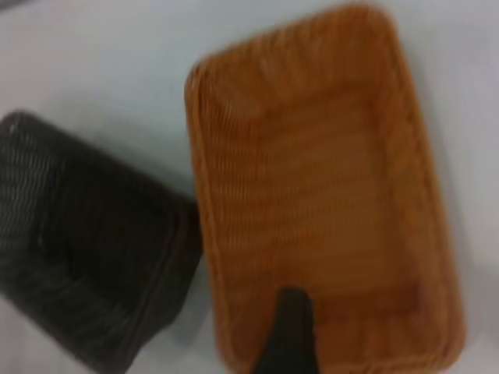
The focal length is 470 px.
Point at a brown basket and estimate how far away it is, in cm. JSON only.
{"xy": [320, 196], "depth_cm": 49.1}
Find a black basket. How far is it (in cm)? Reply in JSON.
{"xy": [101, 245], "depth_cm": 58.6}
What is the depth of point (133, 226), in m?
0.568
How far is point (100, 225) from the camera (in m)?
0.591
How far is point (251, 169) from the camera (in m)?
0.507
